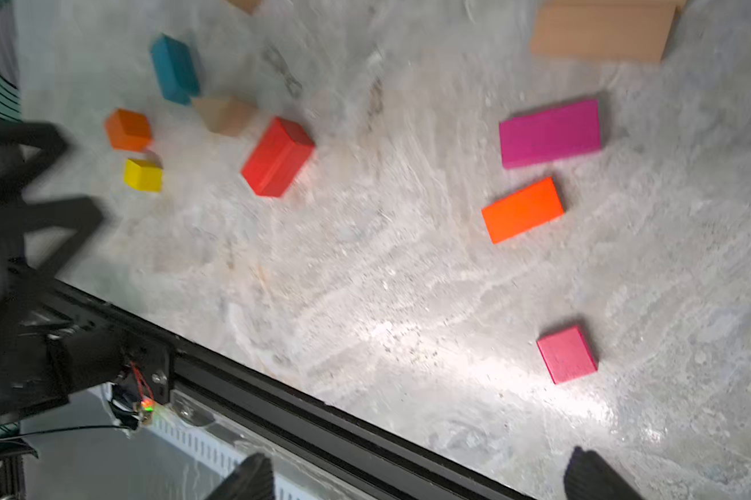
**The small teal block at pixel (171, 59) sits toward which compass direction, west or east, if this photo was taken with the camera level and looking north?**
West

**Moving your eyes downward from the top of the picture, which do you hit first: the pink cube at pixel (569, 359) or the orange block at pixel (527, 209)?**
The orange block

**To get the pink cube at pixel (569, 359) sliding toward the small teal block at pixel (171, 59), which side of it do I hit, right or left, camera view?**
Right

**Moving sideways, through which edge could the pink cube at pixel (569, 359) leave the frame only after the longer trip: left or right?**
Left

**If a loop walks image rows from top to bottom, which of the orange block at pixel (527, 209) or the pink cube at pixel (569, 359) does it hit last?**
The pink cube

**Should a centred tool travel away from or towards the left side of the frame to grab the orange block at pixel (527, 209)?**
Away from

